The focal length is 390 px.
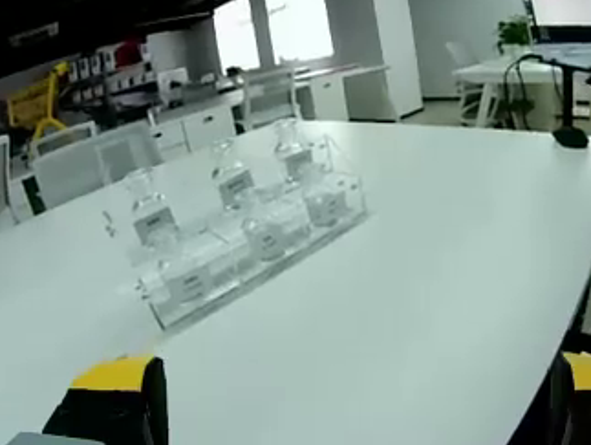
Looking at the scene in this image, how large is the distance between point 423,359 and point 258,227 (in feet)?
0.86

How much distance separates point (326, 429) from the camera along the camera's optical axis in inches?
10.23

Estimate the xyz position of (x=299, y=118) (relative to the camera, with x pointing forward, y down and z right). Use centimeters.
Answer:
(306.7, -84.2, 2.0)

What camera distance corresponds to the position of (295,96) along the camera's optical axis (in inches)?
127.51

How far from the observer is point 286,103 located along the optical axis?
3001 millimetres

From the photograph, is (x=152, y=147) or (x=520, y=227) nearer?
(x=520, y=227)

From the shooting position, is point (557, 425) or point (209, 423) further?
point (209, 423)

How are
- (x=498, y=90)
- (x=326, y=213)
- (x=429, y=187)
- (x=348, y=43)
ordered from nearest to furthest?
(x=326, y=213) → (x=429, y=187) → (x=498, y=90) → (x=348, y=43)

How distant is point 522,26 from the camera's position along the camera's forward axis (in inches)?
89.54

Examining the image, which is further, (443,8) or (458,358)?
(443,8)

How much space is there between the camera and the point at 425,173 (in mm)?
687

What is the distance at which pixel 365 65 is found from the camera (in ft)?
14.47

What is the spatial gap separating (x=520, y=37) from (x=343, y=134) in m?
2.27

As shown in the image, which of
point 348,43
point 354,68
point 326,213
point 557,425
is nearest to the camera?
point 557,425

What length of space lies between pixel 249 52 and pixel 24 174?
4.77m

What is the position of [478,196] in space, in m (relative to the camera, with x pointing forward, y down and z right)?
(0.546, -0.035, 0.279)

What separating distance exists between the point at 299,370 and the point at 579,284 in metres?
0.28

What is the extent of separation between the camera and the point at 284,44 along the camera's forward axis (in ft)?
19.61

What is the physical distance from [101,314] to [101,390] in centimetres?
43.1

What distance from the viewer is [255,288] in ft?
1.51

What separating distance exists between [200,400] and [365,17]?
183.53 inches

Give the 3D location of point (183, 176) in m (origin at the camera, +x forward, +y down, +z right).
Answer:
(1.038, -0.119, -0.311)

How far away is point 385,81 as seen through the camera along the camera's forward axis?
165.95 inches
